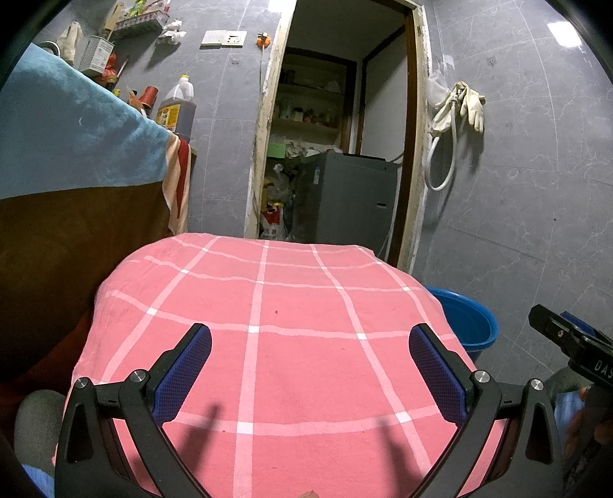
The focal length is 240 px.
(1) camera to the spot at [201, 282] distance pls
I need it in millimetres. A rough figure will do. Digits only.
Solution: 269
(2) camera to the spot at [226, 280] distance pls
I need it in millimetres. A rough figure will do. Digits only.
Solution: 288
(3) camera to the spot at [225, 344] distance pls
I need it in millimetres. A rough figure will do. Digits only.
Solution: 181
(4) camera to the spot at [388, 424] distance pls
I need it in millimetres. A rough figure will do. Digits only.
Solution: 124
